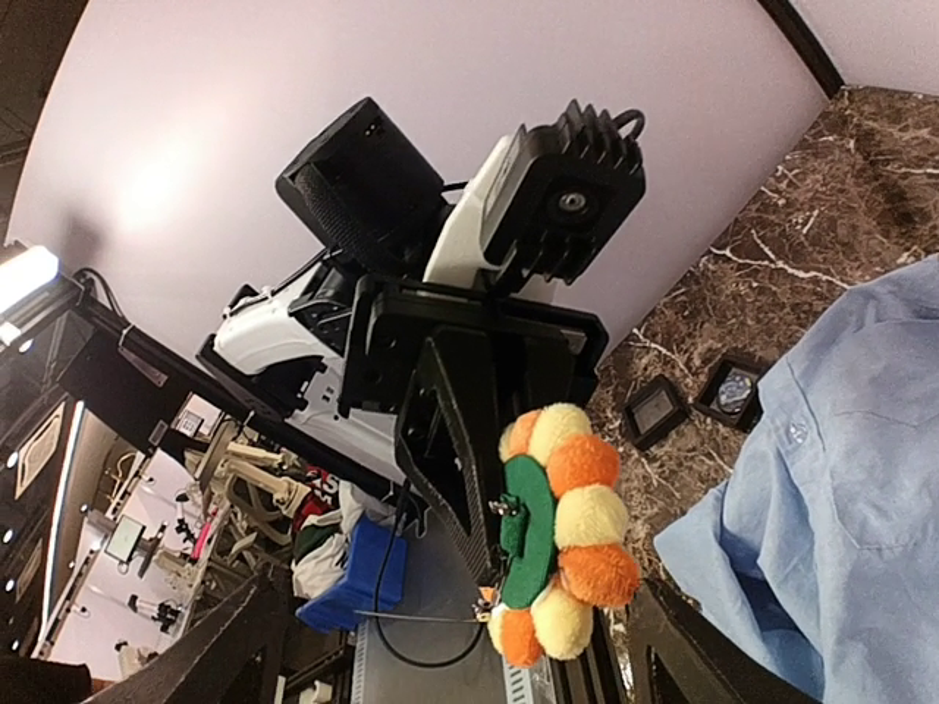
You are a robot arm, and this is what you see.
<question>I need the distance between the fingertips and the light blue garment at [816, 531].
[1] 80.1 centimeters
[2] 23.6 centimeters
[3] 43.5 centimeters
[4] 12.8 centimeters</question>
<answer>[2]</answer>
